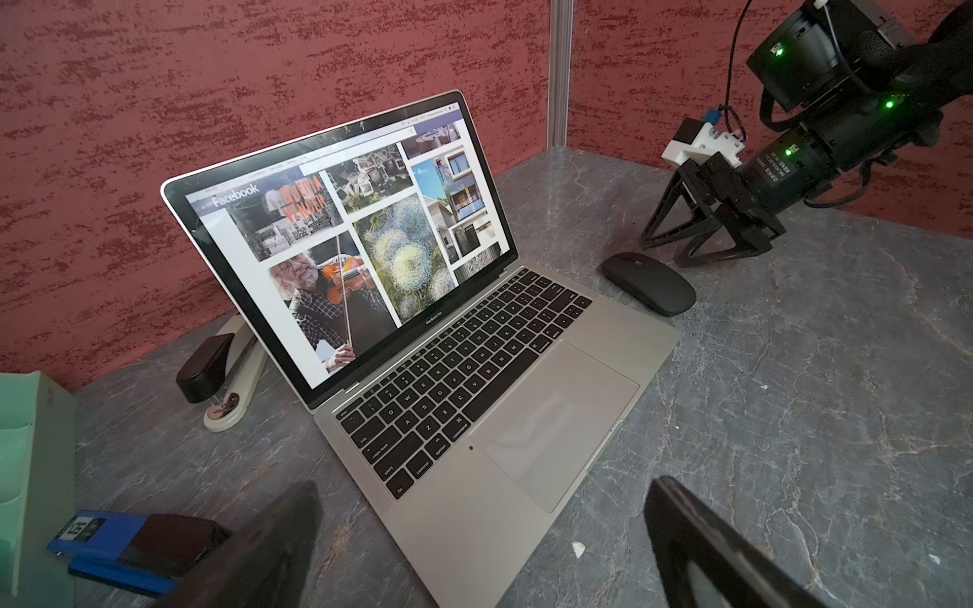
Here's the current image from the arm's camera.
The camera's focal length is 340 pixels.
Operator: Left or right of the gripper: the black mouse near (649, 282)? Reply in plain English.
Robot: Right, as far as I can tell.
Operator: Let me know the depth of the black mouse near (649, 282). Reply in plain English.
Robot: That's 396mm.
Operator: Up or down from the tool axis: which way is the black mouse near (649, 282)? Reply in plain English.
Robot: It's down in the gripper's frame.
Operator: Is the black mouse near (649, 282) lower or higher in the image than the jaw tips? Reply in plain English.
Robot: In the image, the black mouse near (649, 282) appears higher than the jaw tips.
